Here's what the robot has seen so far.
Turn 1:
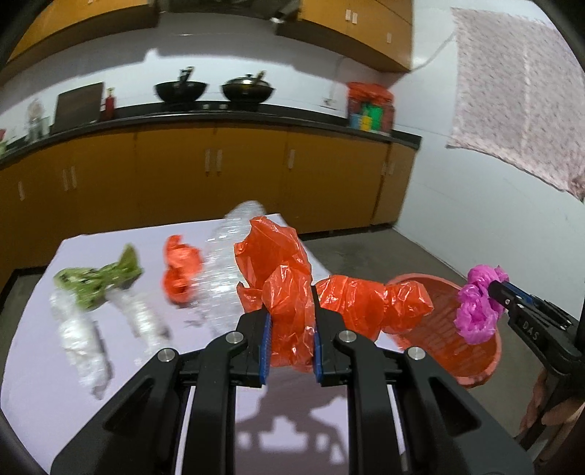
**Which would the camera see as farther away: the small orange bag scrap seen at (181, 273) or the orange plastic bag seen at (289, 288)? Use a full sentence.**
From the camera's viewpoint, the farther of the small orange bag scrap seen at (181, 273) and the orange plastic bag seen at (289, 288) is the small orange bag scrap.

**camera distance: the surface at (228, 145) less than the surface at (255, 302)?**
no

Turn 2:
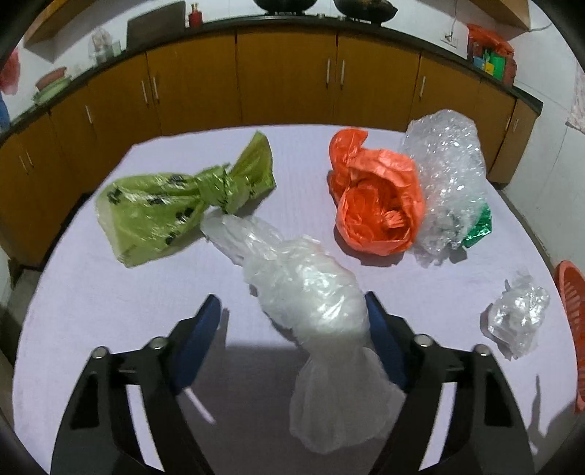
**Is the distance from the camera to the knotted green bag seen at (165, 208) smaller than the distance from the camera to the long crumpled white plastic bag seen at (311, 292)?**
no

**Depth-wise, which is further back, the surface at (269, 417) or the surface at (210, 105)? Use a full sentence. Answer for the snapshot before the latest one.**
Of the surface at (269, 417) and the surface at (210, 105), the one with the larger depth is the surface at (210, 105).

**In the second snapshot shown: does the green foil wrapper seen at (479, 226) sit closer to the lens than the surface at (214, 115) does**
yes

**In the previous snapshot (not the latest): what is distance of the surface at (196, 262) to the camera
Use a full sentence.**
From where the picture was taken, the surface at (196, 262) is about 29.1 centimeters away.

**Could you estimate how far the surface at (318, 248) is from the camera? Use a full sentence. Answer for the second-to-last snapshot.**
In camera coordinates, the surface at (318, 248) has a depth of 147.0 centimeters.

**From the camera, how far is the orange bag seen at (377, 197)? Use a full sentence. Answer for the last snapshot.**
The orange bag seen at (377, 197) is at a depth of 13.7 centimeters.

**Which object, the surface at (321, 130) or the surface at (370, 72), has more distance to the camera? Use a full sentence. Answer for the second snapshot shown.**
Seen from the camera, of the surface at (321, 130) and the surface at (370, 72) the further one is the surface at (370, 72).

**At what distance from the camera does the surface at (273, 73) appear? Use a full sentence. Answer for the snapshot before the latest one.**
The z-distance from the camera to the surface at (273, 73) is 135.4 centimeters.

